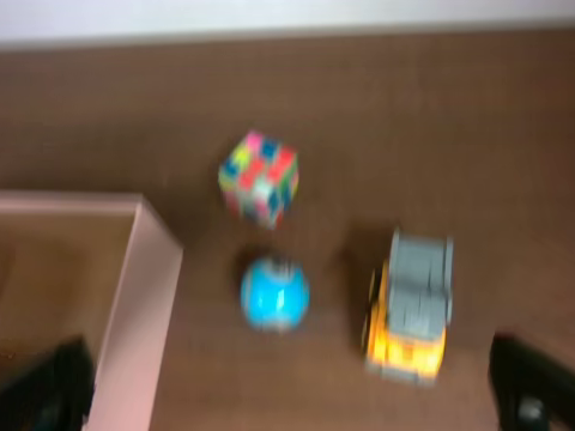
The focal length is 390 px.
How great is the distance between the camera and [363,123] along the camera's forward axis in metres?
0.44

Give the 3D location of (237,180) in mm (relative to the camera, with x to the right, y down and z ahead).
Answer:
(-45, -32, 355)

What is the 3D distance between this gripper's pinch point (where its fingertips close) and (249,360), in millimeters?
266

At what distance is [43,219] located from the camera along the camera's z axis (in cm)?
33.3

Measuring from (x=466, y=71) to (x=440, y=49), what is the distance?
4.5 cm

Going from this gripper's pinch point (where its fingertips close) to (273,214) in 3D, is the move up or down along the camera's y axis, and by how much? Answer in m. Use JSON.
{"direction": "up", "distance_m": 0.035}

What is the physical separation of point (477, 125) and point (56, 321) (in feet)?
1.57

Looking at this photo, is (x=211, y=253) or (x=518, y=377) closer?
(x=518, y=377)

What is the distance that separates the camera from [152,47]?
521mm

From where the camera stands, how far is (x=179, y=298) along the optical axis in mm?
370

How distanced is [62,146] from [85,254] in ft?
0.50

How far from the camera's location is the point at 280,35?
513mm

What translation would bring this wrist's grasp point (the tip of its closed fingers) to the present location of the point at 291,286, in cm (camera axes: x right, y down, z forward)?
(0.5, 2.3, 21.8)

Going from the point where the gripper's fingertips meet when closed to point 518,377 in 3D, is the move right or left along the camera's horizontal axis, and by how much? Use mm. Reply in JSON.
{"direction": "right", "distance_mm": 50}

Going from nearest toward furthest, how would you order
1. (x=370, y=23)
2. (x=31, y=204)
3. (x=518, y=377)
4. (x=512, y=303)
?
(x=518, y=377), (x=31, y=204), (x=512, y=303), (x=370, y=23)

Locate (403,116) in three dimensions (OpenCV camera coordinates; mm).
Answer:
(131, -112, 442)

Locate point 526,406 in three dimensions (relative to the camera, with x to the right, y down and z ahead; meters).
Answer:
(0.049, 0.039, 0.080)

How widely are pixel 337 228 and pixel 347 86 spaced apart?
0.607ft

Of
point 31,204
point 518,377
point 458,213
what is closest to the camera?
point 518,377

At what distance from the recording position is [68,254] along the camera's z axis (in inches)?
15.55

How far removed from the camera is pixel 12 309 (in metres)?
0.37

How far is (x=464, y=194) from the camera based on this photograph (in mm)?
396

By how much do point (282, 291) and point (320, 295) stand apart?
0.07m

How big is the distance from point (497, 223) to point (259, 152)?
24.1cm

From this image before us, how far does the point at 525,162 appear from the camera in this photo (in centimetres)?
40.7

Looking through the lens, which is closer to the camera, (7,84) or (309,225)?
(309,225)

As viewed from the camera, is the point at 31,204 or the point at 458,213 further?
the point at 458,213
